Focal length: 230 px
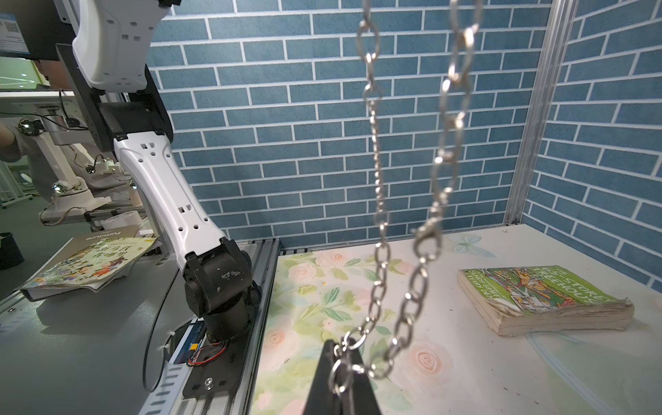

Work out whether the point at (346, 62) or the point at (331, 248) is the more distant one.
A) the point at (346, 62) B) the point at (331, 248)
B
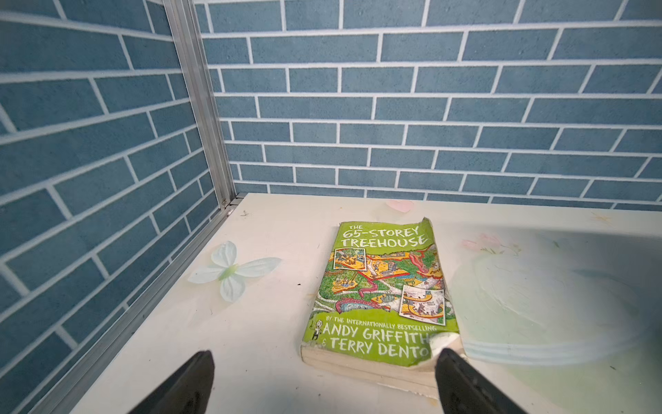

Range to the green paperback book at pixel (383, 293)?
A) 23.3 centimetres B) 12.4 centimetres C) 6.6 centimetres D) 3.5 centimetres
A
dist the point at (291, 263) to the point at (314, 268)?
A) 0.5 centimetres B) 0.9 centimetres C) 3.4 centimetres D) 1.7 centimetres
C
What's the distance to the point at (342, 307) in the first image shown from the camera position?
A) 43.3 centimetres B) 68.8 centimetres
A
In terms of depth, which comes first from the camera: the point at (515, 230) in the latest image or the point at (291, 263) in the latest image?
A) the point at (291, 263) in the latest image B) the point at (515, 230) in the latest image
A
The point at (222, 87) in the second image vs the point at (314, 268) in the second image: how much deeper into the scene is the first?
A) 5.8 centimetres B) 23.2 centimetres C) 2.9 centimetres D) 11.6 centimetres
D
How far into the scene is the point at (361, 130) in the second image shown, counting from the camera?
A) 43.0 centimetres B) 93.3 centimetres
A
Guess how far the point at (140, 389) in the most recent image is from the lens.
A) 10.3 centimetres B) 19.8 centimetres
B
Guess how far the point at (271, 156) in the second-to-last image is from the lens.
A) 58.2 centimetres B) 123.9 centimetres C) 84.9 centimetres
A
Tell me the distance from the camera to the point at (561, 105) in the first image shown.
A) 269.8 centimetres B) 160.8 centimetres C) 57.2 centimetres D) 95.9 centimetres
C
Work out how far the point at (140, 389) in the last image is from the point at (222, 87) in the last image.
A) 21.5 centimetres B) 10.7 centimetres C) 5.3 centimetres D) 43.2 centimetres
D
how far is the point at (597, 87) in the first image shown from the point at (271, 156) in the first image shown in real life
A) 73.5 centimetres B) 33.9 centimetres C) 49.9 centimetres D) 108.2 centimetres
A
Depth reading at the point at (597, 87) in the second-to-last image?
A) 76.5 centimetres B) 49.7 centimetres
B
